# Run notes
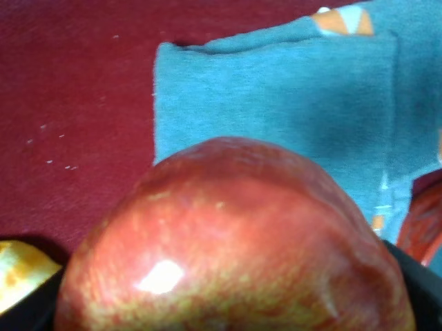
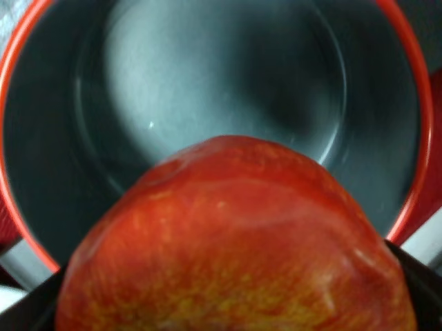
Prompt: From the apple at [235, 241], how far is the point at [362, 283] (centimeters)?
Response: Somewhere around 2.5 cm.

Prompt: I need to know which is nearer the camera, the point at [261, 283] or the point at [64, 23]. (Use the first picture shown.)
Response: The point at [261, 283].

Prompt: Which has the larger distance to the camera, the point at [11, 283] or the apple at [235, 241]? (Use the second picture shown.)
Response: The point at [11, 283] lies farther out.

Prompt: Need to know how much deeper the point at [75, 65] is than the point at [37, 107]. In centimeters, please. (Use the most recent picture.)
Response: That's about 2.5 cm.

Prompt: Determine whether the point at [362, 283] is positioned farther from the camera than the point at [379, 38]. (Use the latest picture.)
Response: No

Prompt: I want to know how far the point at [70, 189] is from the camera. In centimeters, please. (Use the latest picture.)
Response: Somewhere near 17.3 cm.

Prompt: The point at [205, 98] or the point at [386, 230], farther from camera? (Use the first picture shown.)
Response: the point at [386, 230]

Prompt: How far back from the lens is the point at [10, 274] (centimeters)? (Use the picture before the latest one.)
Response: Somewhere near 29.1 cm.

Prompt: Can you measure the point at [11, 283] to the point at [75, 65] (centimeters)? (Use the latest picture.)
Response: I'd say 12.1 cm.

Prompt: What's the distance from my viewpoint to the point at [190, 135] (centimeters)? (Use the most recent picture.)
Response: Roughly 20.7 cm from the viewpoint.

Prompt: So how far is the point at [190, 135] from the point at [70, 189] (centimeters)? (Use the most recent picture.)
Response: Just about 6.2 cm.

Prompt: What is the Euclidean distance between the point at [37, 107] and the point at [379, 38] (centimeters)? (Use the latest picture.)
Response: Around 12.0 cm, point to point.

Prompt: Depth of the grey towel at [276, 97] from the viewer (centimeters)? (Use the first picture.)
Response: Somewhere near 25.7 cm.

